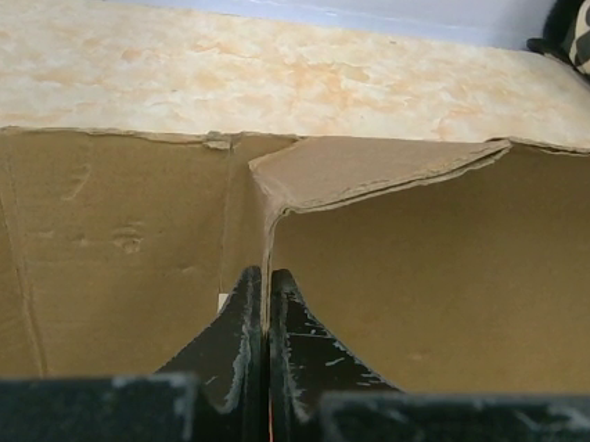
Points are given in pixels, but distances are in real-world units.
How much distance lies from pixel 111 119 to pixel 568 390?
0.34 m

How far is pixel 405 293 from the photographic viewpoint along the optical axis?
0.620 ft

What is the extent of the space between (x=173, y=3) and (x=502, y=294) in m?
0.46

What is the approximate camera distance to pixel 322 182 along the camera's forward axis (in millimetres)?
125

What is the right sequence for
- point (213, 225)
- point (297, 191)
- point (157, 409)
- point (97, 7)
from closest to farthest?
point (157, 409)
point (297, 191)
point (213, 225)
point (97, 7)

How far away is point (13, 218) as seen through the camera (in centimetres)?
14.7

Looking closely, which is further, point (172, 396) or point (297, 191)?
point (297, 191)

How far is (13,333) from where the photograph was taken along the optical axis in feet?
0.55

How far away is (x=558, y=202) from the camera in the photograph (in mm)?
174

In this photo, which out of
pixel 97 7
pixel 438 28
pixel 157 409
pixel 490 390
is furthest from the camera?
pixel 438 28

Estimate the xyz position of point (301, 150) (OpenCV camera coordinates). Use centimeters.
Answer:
(0.2, -2.0, 15.1)

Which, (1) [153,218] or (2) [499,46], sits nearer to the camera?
(1) [153,218]

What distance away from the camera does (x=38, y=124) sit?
15.11 inches

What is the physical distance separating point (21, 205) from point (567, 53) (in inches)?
23.31

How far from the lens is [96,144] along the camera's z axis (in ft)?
0.47

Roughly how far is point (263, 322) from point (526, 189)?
0.10 m

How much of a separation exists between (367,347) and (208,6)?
0.44 m

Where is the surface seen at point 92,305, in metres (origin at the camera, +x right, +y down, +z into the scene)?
(-0.066, 0.027, 0.172)

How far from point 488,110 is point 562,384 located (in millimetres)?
328

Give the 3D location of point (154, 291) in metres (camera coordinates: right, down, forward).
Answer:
(-0.045, 0.023, 0.173)

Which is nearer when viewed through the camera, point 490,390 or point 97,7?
point 490,390

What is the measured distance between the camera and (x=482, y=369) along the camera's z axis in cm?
21.7

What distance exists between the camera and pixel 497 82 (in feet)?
1.76
